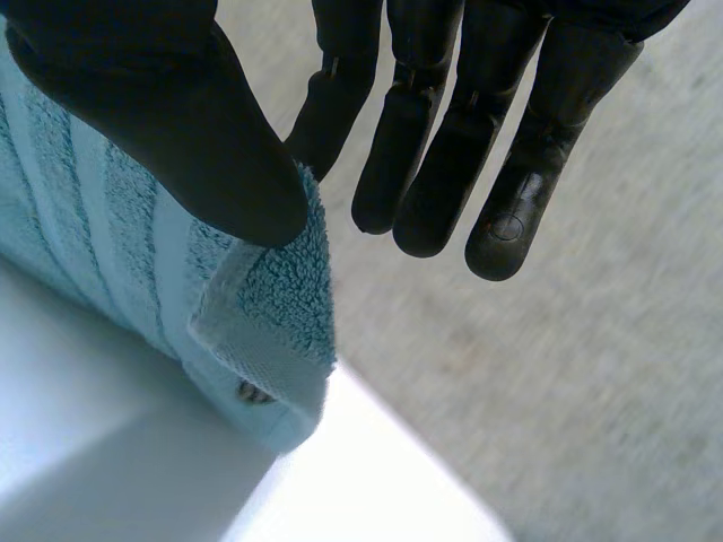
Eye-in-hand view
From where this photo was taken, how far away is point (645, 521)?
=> roughly 60.2cm
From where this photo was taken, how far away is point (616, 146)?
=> roughly 57.7cm
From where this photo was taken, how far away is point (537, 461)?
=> roughly 62.5cm
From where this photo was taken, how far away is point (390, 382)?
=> roughly 65.8cm
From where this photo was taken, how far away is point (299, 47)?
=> roughly 64.8cm
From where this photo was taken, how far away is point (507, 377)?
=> roughly 62.5cm
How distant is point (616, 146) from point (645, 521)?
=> roughly 50.9cm
